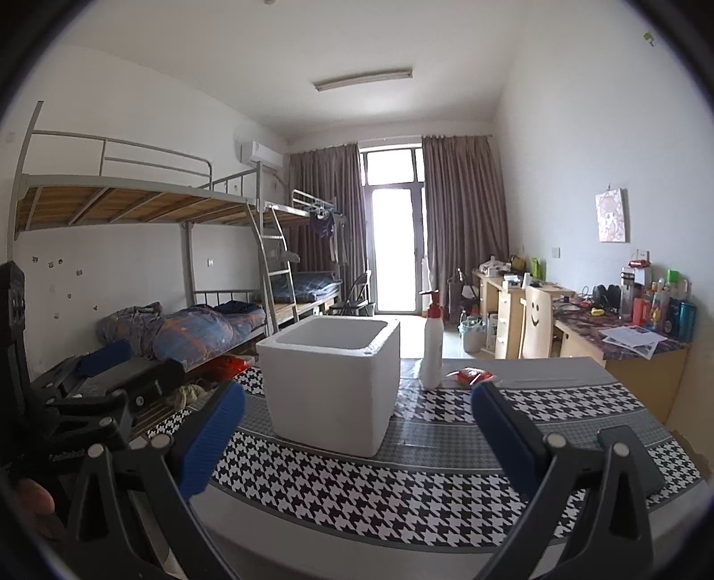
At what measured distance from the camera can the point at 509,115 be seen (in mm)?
2325

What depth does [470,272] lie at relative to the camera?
3.570 meters

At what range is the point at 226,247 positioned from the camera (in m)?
2.927

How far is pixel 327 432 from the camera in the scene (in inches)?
13.59

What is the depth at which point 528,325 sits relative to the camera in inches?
48.74

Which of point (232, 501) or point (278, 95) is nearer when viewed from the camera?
point (232, 501)

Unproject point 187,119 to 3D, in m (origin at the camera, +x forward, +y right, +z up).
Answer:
(2.033, -1.854, 2.005)

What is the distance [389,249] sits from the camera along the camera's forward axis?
401.5 cm

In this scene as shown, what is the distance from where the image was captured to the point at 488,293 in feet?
8.254

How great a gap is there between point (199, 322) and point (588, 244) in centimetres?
249.1

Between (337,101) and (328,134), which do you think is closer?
(337,101)

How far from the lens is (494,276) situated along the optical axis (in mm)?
2586

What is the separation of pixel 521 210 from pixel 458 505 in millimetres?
3299

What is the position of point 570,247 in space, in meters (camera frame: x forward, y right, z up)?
(1.591, 1.617, 0.431)

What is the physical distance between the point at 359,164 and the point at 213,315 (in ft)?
10.590

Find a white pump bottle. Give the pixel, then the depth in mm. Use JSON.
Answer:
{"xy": [432, 344], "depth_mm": 504}

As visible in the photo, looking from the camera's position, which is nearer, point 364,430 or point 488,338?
point 364,430

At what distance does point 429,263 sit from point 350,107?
8.232ft
